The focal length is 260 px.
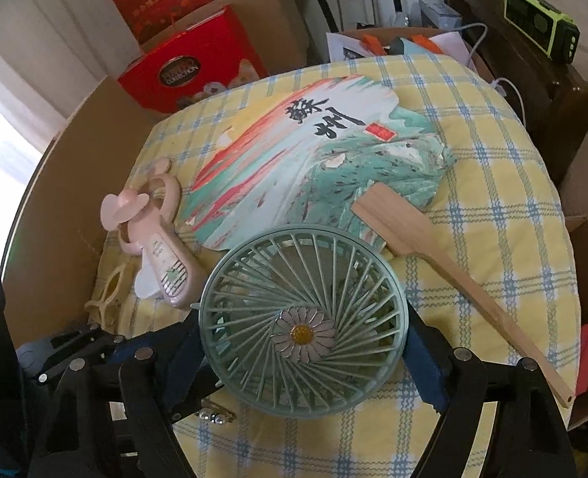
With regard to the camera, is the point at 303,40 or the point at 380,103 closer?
the point at 380,103

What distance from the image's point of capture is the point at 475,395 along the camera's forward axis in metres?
0.05

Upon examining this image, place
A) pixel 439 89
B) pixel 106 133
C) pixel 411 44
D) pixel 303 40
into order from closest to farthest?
pixel 439 89 < pixel 106 133 < pixel 411 44 < pixel 303 40

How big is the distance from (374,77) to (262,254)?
0.673 feet

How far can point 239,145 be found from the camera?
210 mm

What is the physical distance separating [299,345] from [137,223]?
185mm

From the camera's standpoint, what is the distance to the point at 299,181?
6.49 inches

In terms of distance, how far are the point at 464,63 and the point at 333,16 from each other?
0.42 metres

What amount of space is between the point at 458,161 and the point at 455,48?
53.1 cm

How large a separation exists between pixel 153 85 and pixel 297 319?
2.139 feet

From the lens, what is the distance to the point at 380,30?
0.45 meters

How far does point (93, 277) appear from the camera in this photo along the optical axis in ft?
0.73

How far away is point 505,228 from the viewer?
0.373 feet

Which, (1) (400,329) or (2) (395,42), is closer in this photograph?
(1) (400,329)

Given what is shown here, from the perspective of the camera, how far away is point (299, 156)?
0.576ft

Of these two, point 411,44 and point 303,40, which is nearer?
point 411,44

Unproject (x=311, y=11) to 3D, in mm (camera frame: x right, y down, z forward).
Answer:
(49, -741, 600)

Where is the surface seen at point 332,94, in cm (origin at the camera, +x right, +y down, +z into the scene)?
(3.2, -12.4, 19.6)

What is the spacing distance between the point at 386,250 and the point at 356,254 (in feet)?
0.15

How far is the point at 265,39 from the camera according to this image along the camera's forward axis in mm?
471

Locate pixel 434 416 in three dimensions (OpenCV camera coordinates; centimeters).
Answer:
(6.8, 8.9, 9.1)

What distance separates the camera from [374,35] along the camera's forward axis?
453mm

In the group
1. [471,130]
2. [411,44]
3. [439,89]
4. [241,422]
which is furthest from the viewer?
[411,44]
